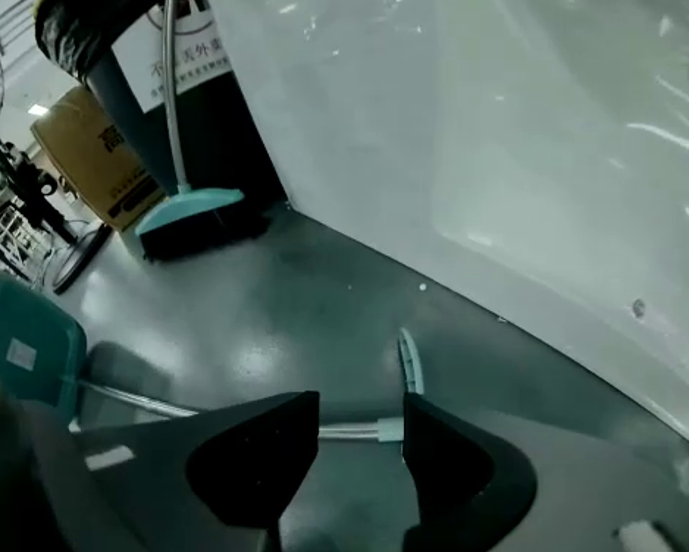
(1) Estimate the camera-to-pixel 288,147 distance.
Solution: 0.279 m
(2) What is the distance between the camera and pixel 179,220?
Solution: 0.352 m
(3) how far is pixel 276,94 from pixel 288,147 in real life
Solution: 0.074 m
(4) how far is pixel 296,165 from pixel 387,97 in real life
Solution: 0.186 m
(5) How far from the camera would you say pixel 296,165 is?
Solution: 0.298 m
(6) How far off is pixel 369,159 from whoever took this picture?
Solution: 0.204 m
